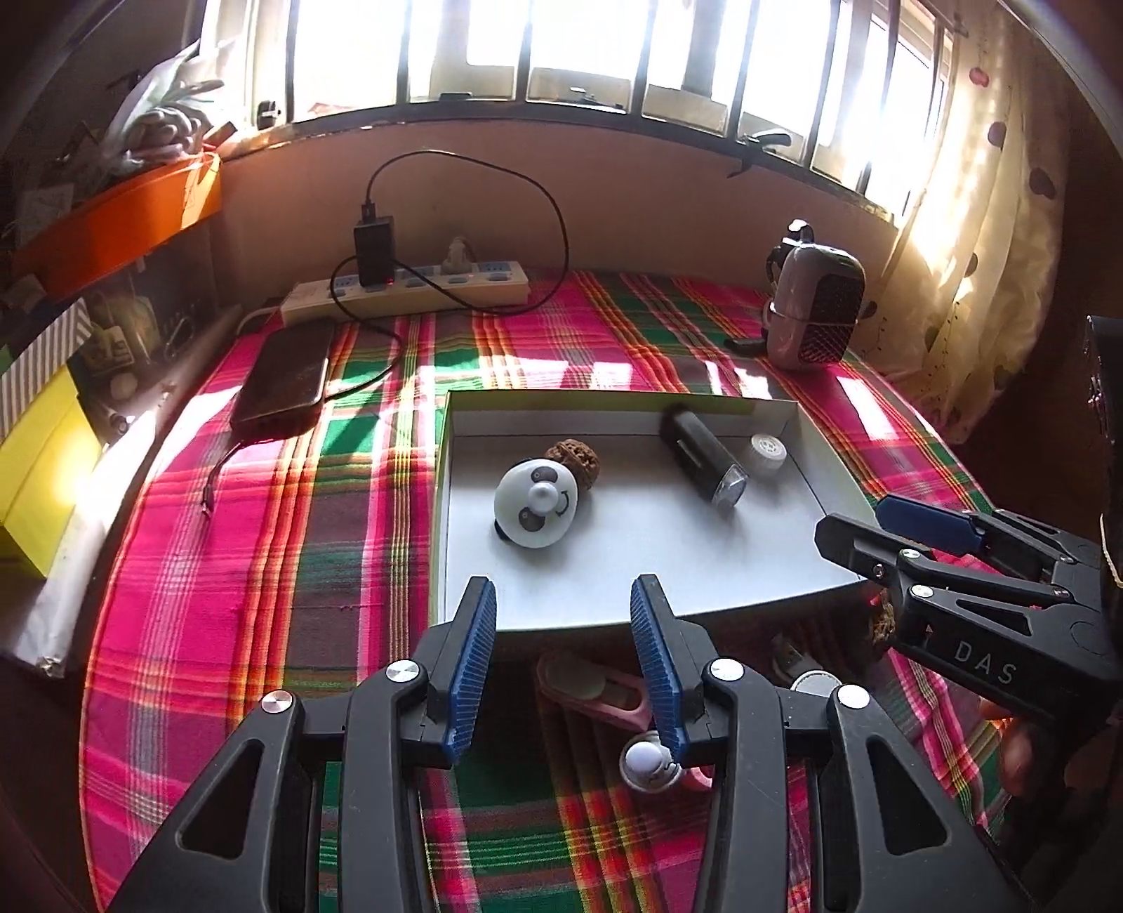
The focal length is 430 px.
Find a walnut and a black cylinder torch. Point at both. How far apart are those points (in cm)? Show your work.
Walnut: pixel (570, 461), depth ≈ 22.5 cm
Black cylinder torch: pixel (702, 456), depth ≈ 23.9 cm
Difference in the image plane ≈ 7.6 cm
Depth difference = 23.9 − 22.5 = 1.4 cm
Distance = √(difference in the image plane² + depth difference²) = √(7.6² + 1.4²) = 7.7 cm
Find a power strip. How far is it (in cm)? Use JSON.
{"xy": [421, 288], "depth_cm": 37.5}
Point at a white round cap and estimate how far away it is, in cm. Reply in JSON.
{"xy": [764, 452], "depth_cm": 25.5}
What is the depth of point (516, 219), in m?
0.45
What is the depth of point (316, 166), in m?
0.34
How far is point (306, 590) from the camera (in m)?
0.18
